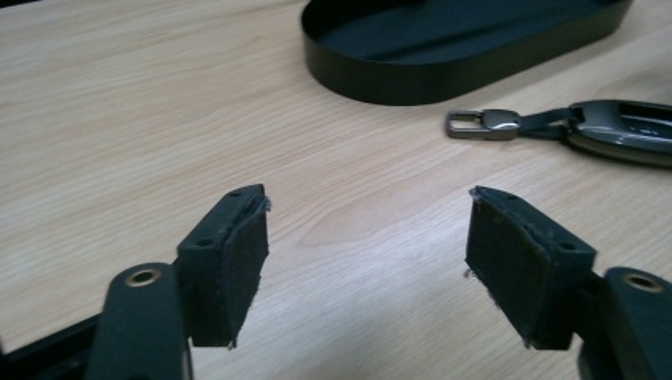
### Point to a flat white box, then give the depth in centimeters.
flat white box not found

### is the point at x=84, y=167 further away than 30 centimeters from cam
Reply YES or NO.
NO

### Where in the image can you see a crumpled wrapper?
crumpled wrapper not found

### 50 centimeters: is the point at x=132, y=152 farther than that from the camera? Reply YES or NO.
NO

